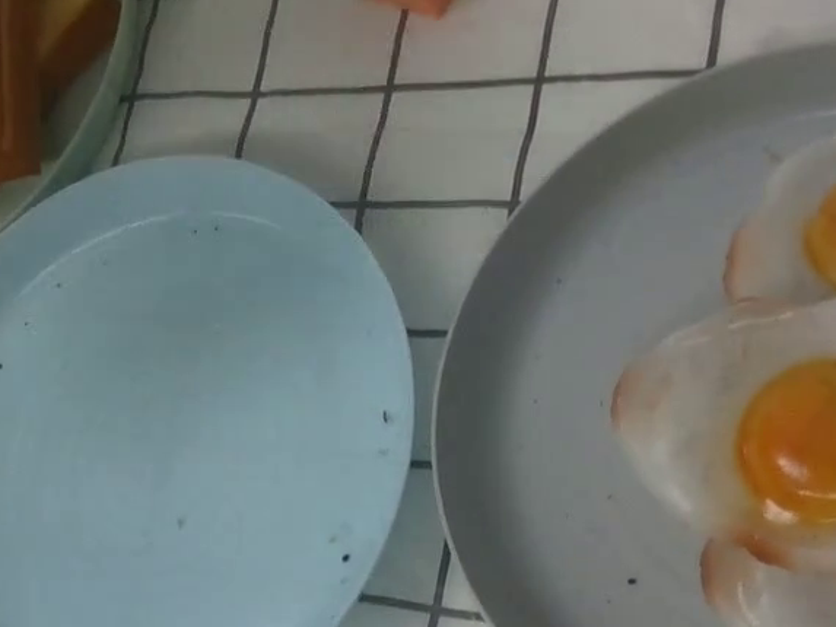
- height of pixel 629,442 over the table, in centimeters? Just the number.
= 1.6
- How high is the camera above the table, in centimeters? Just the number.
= 33.5
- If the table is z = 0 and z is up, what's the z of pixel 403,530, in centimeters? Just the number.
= 0.0
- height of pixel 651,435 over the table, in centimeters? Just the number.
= 1.8
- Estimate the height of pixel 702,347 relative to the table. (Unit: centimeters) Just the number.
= 1.7
